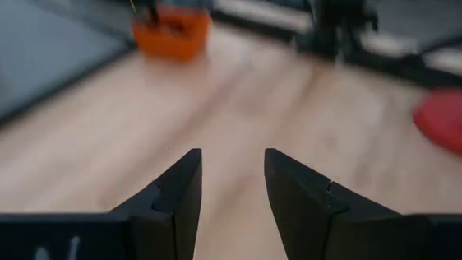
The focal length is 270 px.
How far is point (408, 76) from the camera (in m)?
0.543
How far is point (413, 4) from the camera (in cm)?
308.3
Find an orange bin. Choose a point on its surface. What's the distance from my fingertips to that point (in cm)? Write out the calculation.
Where the fingertips would meet: at (235, 162), depth ≈ 11.0 cm
Orange bin: at (173, 39), depth ≈ 55.3 cm
Ahead = object depth - fingertip depth = 55.3 - 11.0 = 44.3 cm
Right of the fingertips ≈ -8.9 cm
Down from the fingertips ≈ -17.7 cm
Straight-line distance = sqrt(ahead^2 + right^2 + down^2) = sqrt(44.3^2 + (-8.9)^2 + (-17.7)^2) = 48.5 cm
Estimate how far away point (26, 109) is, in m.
0.487
